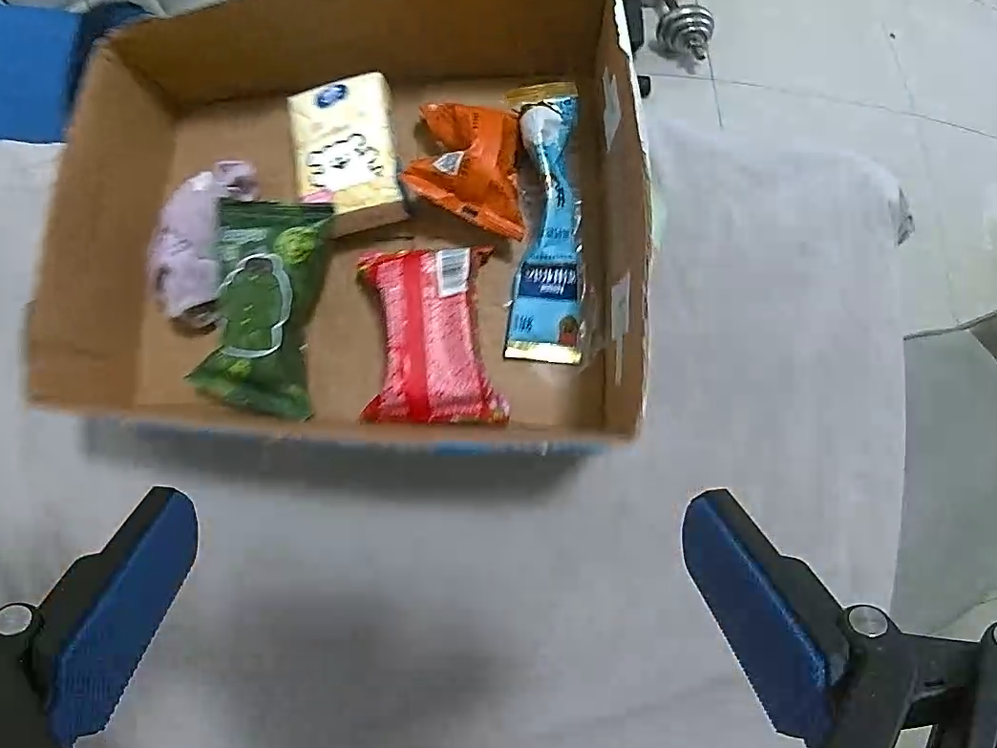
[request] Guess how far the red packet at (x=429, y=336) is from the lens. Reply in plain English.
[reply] In this image, the depth of the red packet at (x=429, y=336) is roughly 32.5 cm.
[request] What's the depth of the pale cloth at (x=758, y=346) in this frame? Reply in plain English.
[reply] The z-distance from the camera to the pale cloth at (x=758, y=346) is 32.8 cm.
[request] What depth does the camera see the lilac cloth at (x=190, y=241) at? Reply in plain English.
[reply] From the lens, the lilac cloth at (x=190, y=241) is about 35.0 cm away.
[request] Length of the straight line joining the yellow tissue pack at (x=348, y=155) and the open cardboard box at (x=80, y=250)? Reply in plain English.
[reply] The distance of the yellow tissue pack at (x=348, y=155) from the open cardboard box at (x=80, y=250) is about 18.6 cm.
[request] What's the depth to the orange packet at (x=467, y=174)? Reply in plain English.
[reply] The camera is separated from the orange packet at (x=467, y=174) by 32.0 cm.
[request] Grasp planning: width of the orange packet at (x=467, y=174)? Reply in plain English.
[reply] From the image, the width of the orange packet at (x=467, y=174) is estimated at 6.1 cm.
